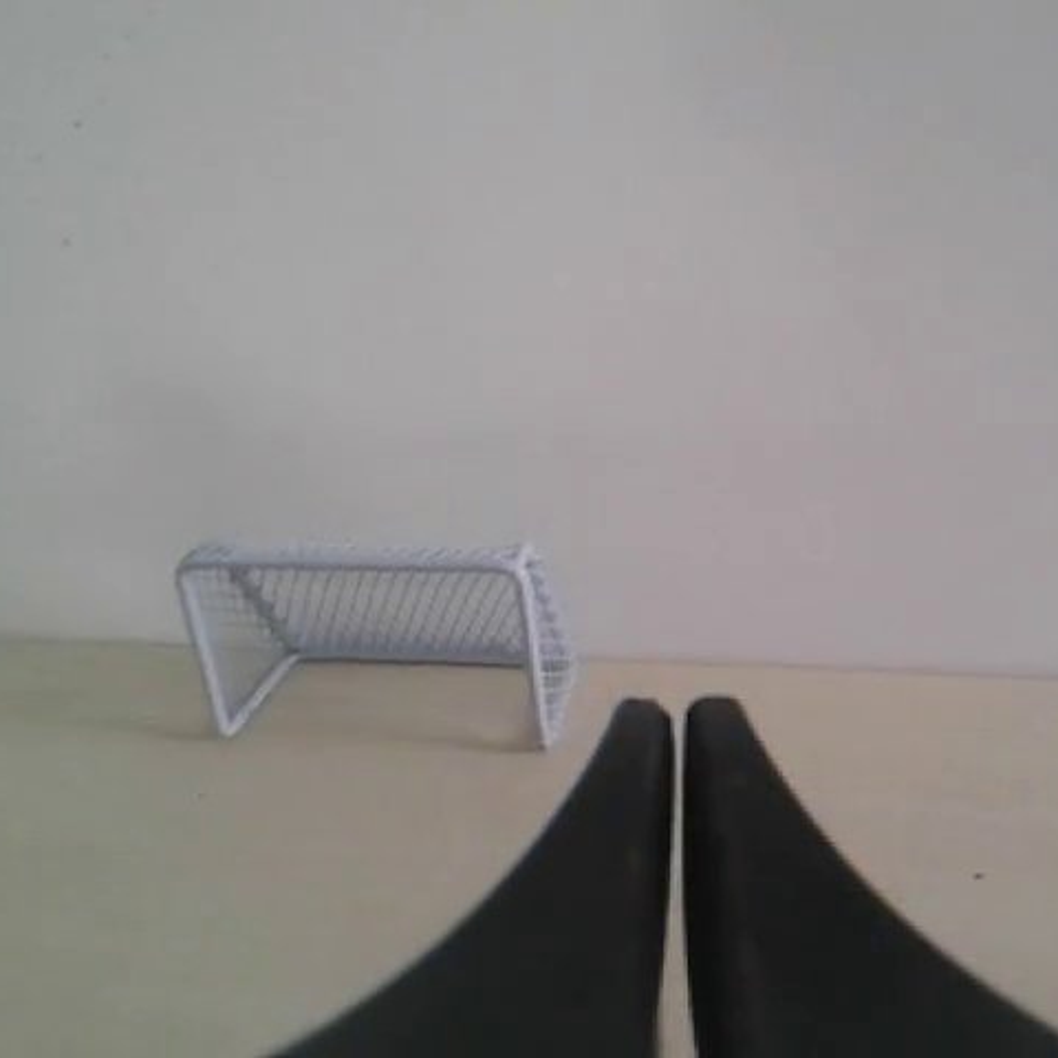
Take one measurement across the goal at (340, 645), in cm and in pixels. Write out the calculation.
True size ≈ 21.4 cm
Edge pixels: (195, 645), (569, 645)
Size in pixels = 569 − 195 = 374 px
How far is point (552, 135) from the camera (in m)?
0.560
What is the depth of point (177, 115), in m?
0.579
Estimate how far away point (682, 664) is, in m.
0.704
